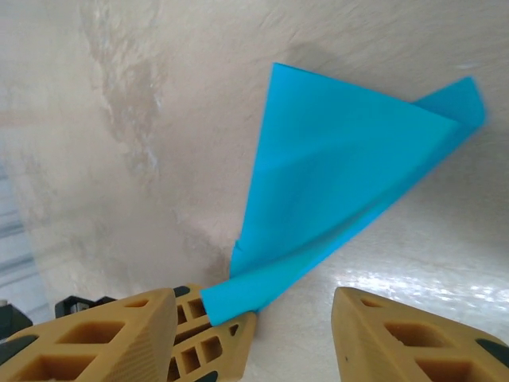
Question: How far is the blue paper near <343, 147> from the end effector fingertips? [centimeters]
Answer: 7.0 cm

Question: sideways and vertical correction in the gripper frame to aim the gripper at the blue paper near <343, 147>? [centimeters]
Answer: right: 3.5 cm; up: 3.1 cm

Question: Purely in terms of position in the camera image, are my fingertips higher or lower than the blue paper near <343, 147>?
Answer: lower

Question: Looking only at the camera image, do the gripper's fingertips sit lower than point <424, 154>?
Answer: yes

